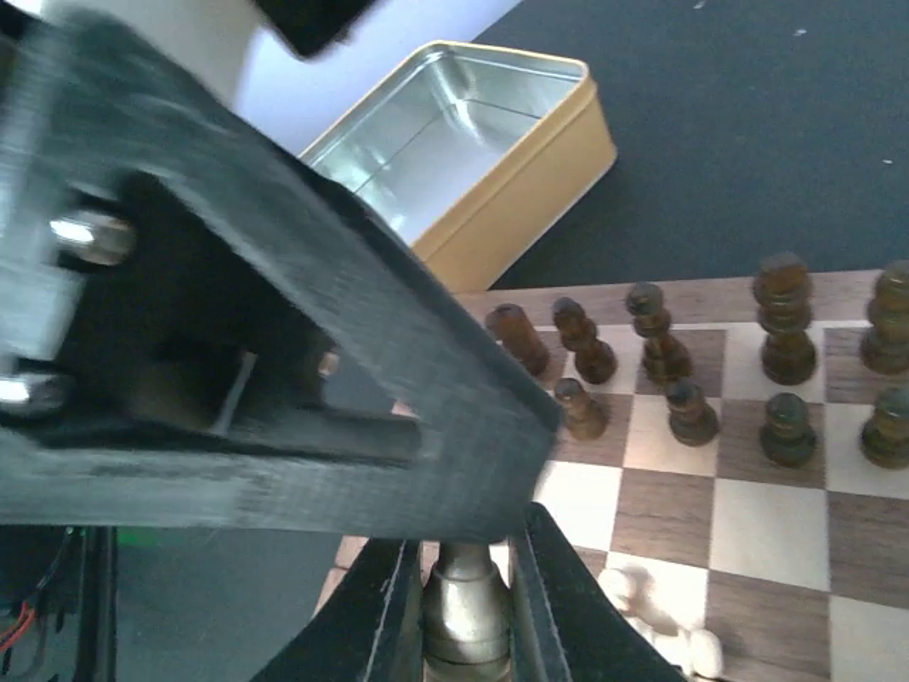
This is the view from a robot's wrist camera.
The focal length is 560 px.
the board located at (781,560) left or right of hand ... right
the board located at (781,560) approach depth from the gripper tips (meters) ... 0.047
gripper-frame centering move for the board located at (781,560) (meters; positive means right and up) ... [0.094, -0.056]
